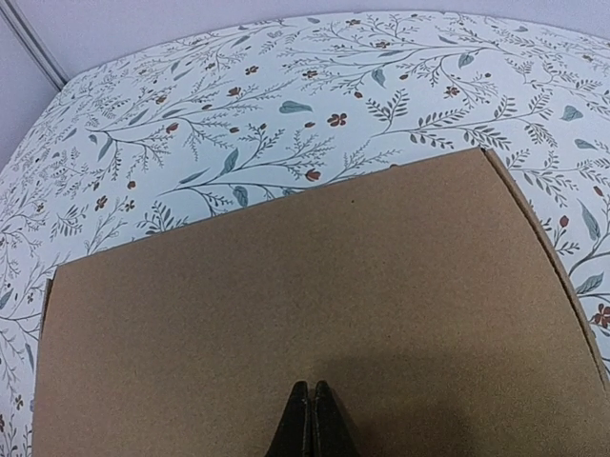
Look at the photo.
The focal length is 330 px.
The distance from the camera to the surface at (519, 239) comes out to 0.112 metres.
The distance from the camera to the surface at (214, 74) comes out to 0.345 metres.
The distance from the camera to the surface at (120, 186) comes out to 0.279 metres.
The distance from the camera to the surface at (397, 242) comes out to 0.125 metres.
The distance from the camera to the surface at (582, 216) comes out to 0.168 metres.
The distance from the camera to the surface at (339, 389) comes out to 0.097 metres.
